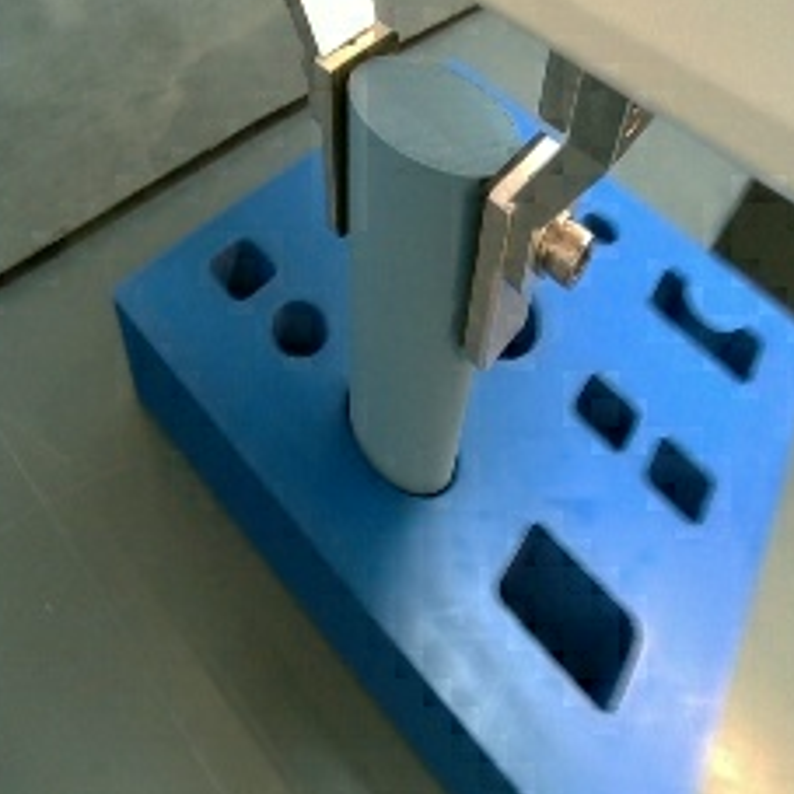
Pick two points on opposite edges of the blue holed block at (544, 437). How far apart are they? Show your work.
Actual size ≈ 24.5 cm
Edges: (316, 617), (745, 280)
Size in the image = √((745 - 316)² + (617 - 280)²) = 546 px
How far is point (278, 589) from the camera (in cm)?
21.6
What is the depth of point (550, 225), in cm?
11.1
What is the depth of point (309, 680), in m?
0.202
